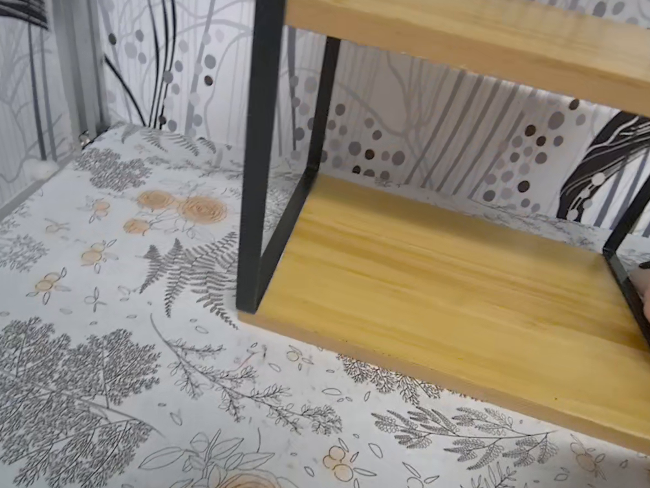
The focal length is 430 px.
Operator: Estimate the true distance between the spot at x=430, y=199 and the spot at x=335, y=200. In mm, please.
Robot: I get 124 mm.
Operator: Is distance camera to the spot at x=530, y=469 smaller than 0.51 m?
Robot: yes
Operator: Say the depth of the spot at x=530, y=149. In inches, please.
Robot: Its depth is about 18.7 in.
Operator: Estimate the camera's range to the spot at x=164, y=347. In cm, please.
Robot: Approximately 24.9 cm.
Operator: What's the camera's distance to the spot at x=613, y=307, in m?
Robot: The camera is 0.356 m from the spot at x=613, y=307.
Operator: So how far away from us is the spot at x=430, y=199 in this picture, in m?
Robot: 0.475 m or so.
